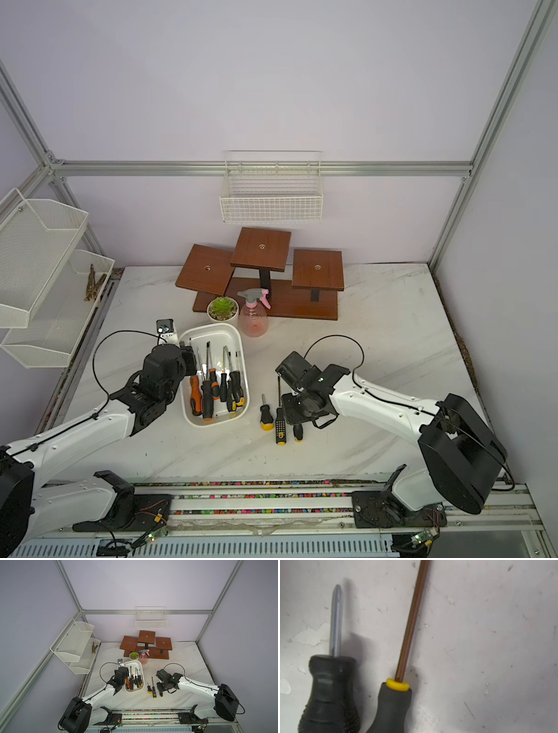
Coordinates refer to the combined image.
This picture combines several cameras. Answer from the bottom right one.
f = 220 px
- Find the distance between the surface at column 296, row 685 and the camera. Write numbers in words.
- Six inches.
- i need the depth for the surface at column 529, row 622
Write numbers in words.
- Four inches.
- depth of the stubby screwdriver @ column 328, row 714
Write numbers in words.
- Five inches.
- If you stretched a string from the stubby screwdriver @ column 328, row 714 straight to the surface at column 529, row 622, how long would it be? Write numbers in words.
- Five inches.
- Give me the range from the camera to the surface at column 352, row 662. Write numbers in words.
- Five inches.
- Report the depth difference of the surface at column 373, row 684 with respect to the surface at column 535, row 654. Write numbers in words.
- One inch.
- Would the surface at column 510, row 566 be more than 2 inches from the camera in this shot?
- Yes.
